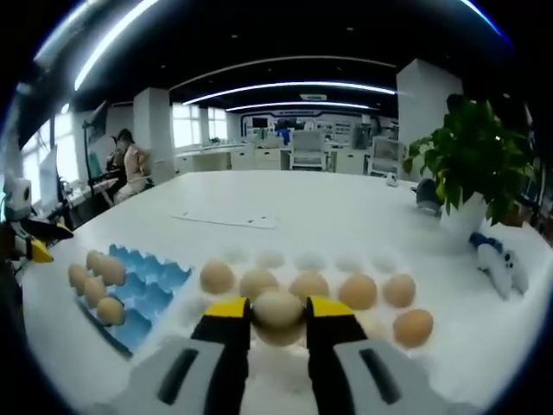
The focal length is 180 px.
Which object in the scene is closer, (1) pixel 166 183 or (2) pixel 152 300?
(2) pixel 152 300

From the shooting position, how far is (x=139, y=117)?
2.81m

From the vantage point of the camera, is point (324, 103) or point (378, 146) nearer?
point (378, 146)

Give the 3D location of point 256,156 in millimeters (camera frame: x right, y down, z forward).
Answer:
(-329, -834, 2512)

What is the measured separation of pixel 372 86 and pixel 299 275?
5353mm

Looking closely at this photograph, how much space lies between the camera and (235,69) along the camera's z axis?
3.07 meters

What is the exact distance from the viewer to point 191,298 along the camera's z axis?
0.16 m

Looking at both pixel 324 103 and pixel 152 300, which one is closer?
pixel 152 300

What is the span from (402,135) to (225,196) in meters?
3.49

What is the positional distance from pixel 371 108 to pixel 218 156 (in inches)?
215.65

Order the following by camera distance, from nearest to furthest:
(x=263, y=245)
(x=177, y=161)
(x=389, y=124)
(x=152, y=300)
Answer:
(x=152, y=300) → (x=263, y=245) → (x=177, y=161) → (x=389, y=124)

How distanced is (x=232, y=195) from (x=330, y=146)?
8.075 feet

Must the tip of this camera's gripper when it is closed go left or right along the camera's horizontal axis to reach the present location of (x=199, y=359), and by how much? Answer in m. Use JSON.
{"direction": "left", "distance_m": 0.039}

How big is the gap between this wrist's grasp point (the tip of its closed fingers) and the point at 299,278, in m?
0.05

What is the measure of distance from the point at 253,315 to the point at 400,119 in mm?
3885

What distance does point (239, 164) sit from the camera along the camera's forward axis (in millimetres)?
2627

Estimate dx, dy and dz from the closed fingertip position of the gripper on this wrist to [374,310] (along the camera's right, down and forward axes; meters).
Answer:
(0.082, 0.039, 0.013)

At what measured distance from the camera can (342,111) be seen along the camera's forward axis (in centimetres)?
540.4

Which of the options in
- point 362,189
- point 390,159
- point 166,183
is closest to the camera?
point 362,189

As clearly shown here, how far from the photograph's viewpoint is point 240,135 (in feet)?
20.55

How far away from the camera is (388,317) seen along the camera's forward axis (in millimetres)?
129

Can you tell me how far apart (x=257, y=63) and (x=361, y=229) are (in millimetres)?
4103

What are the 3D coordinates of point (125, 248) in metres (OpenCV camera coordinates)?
(-0.285, 0.064, 0.243)

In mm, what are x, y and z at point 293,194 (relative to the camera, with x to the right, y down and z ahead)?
(46, -60, 576)

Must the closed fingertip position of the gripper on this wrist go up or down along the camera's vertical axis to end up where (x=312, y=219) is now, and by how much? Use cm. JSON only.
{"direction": "up", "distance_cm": 4.3}

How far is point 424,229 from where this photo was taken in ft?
1.11

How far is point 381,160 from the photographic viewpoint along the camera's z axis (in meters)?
2.14
